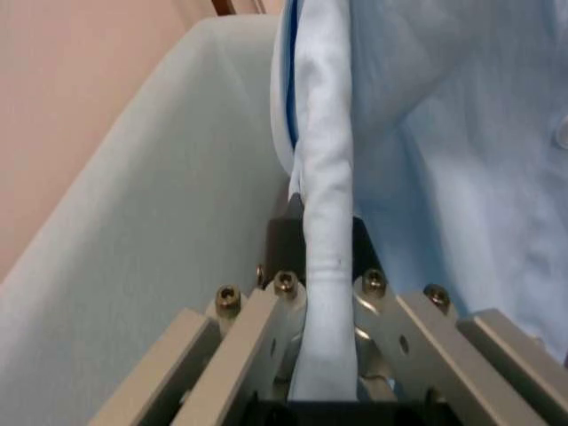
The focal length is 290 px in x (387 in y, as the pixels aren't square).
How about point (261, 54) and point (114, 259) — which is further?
point (261, 54)

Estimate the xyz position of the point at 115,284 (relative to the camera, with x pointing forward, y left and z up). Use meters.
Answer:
(0.478, 0.278, -0.088)

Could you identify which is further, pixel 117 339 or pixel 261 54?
pixel 261 54

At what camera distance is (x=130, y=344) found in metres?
0.487

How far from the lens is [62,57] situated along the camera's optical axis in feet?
1.699

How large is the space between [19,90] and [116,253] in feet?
0.814

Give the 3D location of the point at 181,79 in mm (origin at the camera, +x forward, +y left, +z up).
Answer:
(637, 223, 225)

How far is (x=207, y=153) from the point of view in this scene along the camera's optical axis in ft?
2.143

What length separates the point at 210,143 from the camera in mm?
663

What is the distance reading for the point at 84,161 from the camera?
0.539 meters

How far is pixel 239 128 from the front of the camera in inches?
29.09

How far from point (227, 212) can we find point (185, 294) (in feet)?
0.584

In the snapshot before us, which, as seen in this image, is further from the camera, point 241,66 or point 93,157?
point 241,66

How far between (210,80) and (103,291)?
41.5 cm

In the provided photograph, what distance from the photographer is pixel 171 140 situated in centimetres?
59.0

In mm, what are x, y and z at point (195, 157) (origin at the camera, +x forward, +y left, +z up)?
(630, 189, 93)

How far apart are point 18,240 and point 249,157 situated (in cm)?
47.8

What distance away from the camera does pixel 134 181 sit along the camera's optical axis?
523 millimetres

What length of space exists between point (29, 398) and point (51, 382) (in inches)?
0.93

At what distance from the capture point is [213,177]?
660 millimetres

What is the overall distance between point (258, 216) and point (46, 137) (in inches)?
17.92
